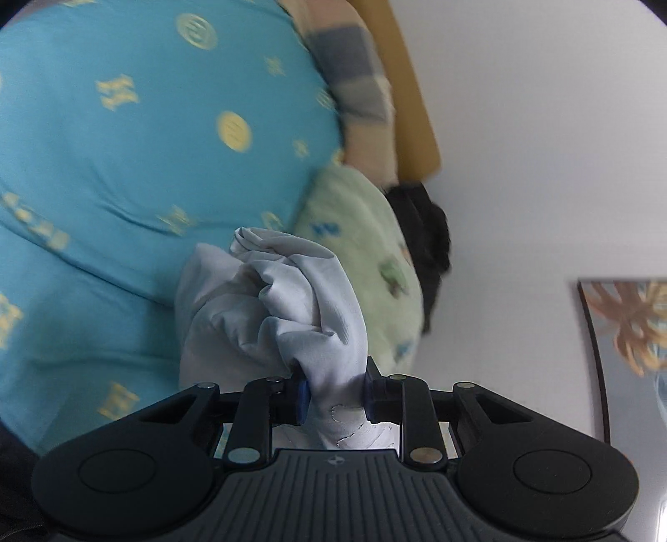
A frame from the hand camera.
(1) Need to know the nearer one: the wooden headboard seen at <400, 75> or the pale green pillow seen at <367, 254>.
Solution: pale green pillow
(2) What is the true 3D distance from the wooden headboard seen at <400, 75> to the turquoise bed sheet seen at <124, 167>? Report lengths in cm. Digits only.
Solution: 99.6
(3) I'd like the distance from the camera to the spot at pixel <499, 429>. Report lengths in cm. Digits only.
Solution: 6.4
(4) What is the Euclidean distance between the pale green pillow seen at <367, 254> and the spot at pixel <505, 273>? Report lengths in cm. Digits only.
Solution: 81.9
